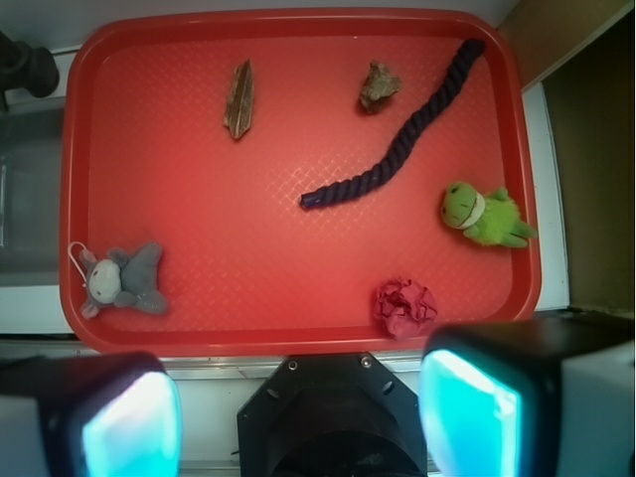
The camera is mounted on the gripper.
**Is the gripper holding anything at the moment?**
No, it looks empty.

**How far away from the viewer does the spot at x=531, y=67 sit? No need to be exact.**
261 mm from the camera.

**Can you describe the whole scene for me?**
A red tray is seen from above with a few small items spread over it, including a green plush toy, a grey plush toy, a dark twisted rope, a crumpled reddish-pink ball and two brown, dried-looking pieces. Parts of a gripper with glowing blue-green areas show along the bottom edge.

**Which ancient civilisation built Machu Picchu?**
The Inca

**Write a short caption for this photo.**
Assorted small objects on a red tray

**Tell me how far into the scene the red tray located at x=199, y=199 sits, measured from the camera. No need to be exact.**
Looks like 279 mm.

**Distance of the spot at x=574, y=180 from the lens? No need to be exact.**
Around 276 mm.

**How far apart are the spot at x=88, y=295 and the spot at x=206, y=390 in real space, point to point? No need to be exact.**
Roughly 124 mm in a straight line.

